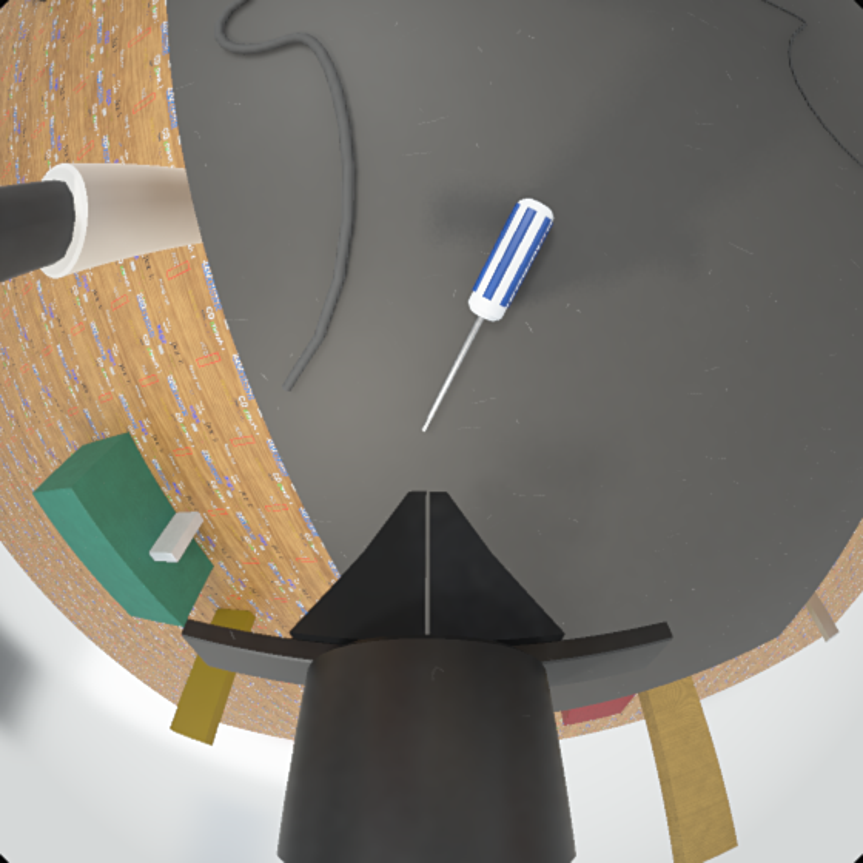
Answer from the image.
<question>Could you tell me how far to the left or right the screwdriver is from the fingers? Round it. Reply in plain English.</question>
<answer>Looks like 4 cm right.</answer>
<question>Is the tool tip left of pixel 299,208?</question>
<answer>nope</answer>
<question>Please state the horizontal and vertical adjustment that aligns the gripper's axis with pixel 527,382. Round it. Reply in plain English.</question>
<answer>6 cm right and 0 cm up.</answer>
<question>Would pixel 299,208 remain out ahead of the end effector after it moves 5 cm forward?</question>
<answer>yep</answer>
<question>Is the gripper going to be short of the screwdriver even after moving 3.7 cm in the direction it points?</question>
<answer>yep</answer>
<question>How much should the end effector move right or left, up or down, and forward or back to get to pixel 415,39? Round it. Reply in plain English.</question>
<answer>1 cm left, 21 cm up and 10 cm forward in the hand's frame.</answer>
